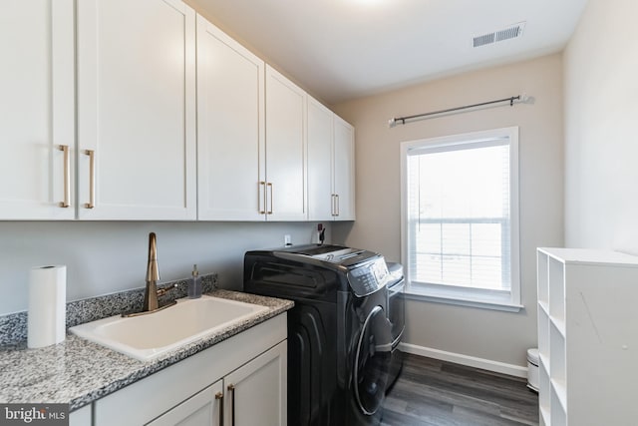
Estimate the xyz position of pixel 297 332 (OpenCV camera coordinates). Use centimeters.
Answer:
(-12, 66, 157)

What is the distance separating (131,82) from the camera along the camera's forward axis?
3.63ft

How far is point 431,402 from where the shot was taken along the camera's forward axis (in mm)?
2070

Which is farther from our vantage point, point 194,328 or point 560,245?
point 560,245

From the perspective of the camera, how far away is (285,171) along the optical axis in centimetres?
201

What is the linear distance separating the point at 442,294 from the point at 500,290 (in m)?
0.48

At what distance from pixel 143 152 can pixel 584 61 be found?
2.61 meters

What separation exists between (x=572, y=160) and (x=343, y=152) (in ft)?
5.94

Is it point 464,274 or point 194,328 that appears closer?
point 194,328

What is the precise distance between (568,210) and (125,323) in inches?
115

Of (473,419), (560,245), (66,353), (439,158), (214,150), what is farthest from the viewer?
(439,158)

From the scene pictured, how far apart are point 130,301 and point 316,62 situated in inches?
86.6

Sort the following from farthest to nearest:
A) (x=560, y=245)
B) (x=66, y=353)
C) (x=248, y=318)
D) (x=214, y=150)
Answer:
(x=560, y=245) > (x=214, y=150) > (x=248, y=318) > (x=66, y=353)

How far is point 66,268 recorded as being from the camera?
1.11m

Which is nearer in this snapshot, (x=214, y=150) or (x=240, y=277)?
(x=214, y=150)

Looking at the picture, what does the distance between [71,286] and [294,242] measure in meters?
1.69

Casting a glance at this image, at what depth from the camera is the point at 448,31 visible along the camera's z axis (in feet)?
6.63

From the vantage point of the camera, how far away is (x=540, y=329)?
1615 millimetres

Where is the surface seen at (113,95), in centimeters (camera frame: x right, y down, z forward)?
(-76, -44, 105)

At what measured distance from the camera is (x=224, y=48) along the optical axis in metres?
1.52

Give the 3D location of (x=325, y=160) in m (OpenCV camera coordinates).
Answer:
(0.06, -0.47, 2.54)

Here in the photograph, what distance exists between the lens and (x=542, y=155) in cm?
233

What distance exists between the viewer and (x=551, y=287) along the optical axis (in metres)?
1.34
